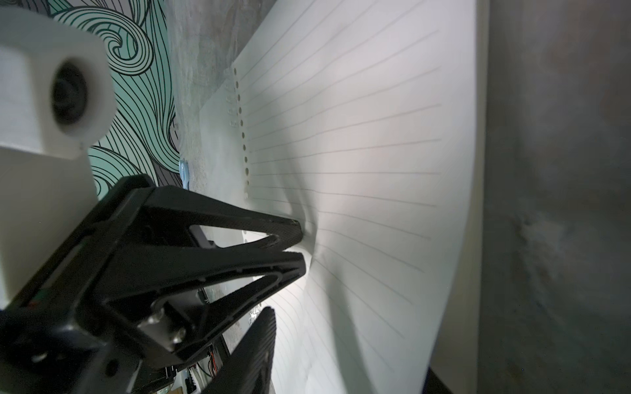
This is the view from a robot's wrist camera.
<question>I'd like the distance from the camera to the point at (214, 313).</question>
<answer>Approximately 12.4 cm.</answer>
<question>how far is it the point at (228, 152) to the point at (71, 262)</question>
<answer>Close to 15.7 cm.</answer>
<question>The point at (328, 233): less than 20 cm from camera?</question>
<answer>yes</answer>
